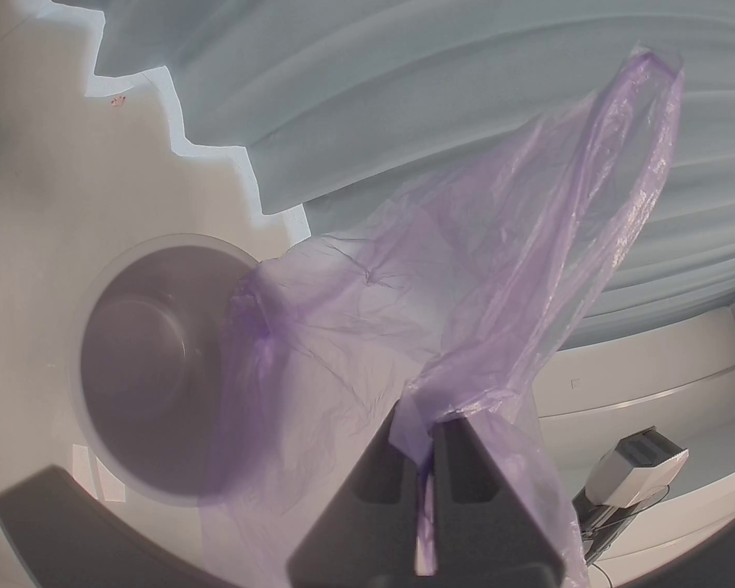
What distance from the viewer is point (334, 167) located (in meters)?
0.45

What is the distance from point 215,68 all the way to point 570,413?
2869mm

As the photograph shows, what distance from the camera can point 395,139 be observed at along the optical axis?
0.39 m

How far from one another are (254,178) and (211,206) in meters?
0.12

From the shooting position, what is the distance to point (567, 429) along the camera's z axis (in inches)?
72.50

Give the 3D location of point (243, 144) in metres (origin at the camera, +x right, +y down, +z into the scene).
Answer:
(-0.271, -0.299, 0.494)

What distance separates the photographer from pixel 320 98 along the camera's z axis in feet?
1.30

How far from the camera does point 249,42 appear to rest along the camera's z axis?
0.28 m

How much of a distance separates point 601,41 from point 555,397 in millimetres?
2521

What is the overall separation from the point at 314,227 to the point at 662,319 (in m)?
2.55

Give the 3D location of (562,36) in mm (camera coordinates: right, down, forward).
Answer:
(269, -374, 213)

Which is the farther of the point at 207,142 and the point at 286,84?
the point at 207,142

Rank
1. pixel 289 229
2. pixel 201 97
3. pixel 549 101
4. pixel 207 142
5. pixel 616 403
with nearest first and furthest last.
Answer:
pixel 549 101
pixel 201 97
pixel 207 142
pixel 289 229
pixel 616 403

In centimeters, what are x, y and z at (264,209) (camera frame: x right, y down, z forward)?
(-22.5, -17.3, 55.3)

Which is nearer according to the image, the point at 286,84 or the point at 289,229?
the point at 286,84

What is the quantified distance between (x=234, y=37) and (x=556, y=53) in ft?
1.59

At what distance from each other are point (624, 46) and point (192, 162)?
2.502 ft

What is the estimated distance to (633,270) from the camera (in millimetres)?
704

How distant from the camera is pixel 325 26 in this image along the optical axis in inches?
9.41

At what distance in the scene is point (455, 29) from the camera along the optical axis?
0.783 ft

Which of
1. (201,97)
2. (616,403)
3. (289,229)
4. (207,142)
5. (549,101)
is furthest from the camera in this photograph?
(616,403)

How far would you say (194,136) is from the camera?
390 mm

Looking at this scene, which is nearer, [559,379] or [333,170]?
[333,170]
